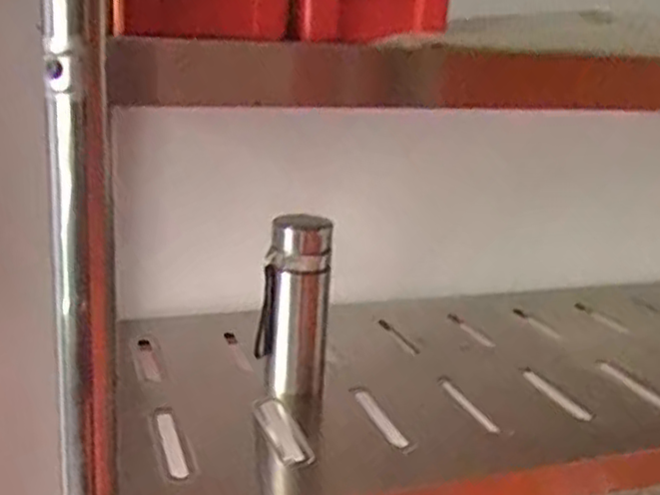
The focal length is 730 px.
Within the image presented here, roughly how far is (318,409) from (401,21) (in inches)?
17.79

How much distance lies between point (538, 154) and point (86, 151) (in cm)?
83.8

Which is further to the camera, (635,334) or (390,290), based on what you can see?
(390,290)

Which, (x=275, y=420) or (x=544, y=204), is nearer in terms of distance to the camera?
(x=275, y=420)

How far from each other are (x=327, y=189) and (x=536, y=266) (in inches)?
21.09

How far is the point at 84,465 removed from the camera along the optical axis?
21.62 inches

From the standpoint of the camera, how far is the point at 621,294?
1.222 m

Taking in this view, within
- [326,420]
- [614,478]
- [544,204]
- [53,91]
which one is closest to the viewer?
[53,91]

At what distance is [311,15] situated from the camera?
53.5 cm

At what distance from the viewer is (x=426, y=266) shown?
1.277 m

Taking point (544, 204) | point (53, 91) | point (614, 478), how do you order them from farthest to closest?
point (544, 204)
point (614, 478)
point (53, 91)

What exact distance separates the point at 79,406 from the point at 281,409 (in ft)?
1.083

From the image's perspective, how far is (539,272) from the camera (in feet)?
4.491

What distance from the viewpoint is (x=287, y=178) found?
2.917ft

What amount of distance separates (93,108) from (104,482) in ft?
0.959

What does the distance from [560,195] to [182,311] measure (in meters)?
0.652

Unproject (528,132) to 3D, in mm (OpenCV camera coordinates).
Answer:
(293, -170, 1101)

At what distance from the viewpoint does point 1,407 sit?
88.9cm

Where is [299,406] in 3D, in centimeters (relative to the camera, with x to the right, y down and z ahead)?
(-3.5, 18.1, 83.4)

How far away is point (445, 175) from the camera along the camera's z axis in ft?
3.694

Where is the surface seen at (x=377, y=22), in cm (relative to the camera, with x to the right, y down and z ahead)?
(3.7, -17.3, 56.8)

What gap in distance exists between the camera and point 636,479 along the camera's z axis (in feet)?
2.520
